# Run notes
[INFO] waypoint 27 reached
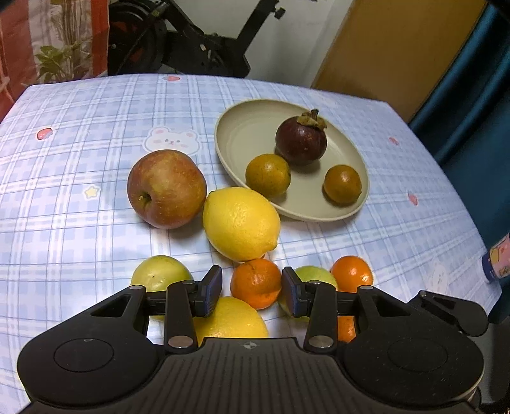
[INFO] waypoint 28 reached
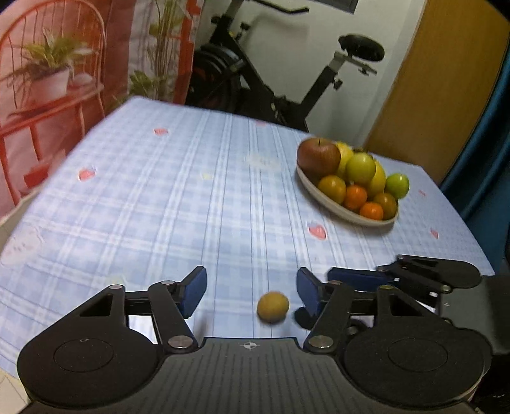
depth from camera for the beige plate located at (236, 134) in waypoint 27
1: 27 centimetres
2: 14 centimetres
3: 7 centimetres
1: 27 centimetres
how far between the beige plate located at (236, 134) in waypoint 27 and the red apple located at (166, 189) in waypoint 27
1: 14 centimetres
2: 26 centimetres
1: 14 centimetres
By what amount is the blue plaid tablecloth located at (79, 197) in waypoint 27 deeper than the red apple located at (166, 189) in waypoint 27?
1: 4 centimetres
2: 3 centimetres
2: 3 centimetres
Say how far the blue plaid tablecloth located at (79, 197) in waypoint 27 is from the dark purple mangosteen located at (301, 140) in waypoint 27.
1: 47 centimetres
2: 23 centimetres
2: 23 centimetres
